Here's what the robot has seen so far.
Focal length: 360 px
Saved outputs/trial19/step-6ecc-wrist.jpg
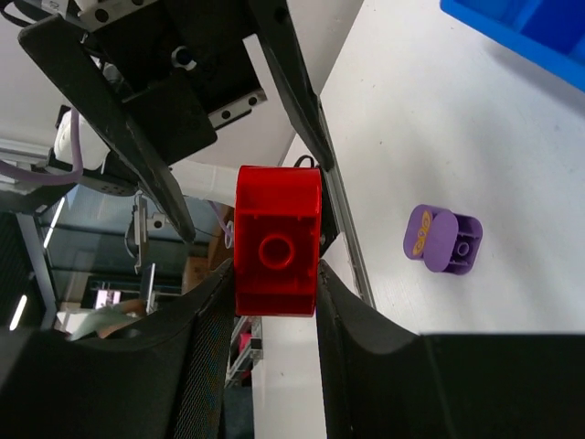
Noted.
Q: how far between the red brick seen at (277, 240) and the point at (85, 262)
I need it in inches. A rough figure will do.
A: Approx. 210 in
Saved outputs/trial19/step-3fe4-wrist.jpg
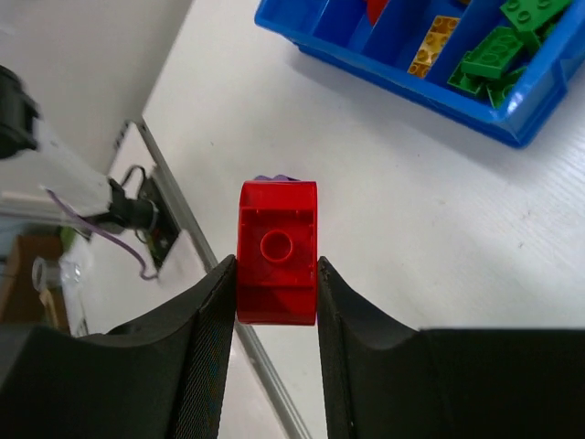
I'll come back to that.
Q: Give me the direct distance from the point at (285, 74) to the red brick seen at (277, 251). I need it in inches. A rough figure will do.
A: Approx. 18 in
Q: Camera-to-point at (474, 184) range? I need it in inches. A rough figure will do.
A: Approx. 13 in
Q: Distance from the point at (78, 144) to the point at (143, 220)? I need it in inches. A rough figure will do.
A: Approx. 15 in
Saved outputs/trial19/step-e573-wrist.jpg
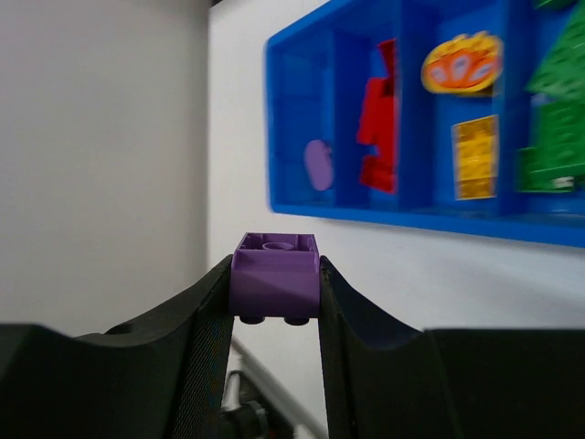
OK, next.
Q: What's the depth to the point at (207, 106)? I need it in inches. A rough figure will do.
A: Approx. 31 in
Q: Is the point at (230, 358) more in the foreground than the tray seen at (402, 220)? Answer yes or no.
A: No
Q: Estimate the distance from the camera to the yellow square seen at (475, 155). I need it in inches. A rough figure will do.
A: Approx. 11 in
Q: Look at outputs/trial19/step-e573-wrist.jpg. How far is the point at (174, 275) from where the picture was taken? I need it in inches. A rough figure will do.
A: Approx. 33 in
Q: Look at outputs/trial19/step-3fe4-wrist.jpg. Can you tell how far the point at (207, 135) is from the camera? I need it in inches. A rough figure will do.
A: Approx. 26 in
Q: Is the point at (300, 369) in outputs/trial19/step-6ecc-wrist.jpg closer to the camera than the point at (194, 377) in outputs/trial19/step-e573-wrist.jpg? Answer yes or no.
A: No
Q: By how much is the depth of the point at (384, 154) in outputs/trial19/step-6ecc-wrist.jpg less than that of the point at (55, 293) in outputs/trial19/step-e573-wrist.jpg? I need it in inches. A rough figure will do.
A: 7 in
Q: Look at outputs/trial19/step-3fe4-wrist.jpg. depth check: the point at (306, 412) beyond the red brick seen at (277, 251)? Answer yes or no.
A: Yes
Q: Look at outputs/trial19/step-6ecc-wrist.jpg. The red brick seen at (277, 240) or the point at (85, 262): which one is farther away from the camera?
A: The point at (85, 262)
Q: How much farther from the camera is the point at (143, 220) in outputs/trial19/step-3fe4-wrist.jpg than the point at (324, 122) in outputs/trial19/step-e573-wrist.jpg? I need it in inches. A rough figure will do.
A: 9 in
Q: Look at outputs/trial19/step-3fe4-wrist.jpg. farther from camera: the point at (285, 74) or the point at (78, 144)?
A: The point at (78, 144)
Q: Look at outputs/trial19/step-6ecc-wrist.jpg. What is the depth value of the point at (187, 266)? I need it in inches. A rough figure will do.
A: Approx. 190 in
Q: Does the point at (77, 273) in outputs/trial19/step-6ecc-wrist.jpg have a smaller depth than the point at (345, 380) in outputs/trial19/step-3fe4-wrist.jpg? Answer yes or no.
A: No
